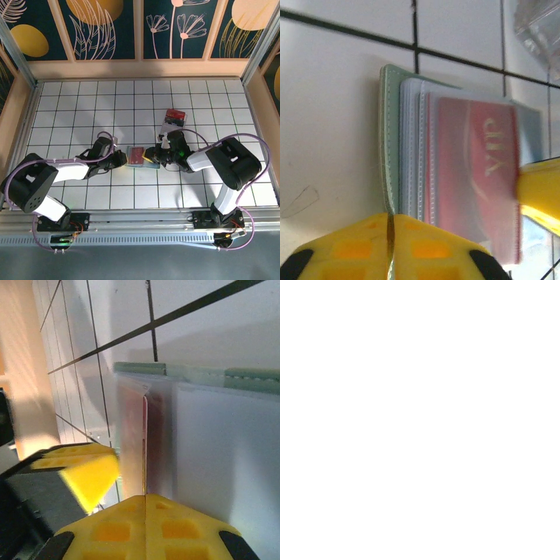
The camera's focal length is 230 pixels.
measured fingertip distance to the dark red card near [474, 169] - 5.1 centimeters.
